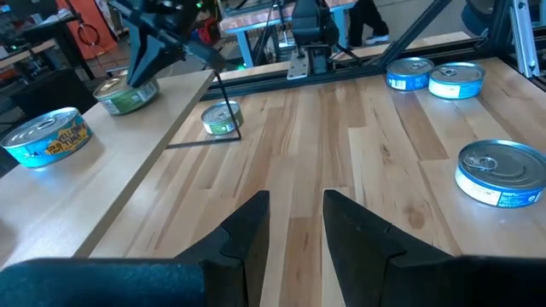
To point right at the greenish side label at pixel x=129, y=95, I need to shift 21 centimeters left and 1 centimeter up.
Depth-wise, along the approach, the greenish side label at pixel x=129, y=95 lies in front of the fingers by 28 centimeters.
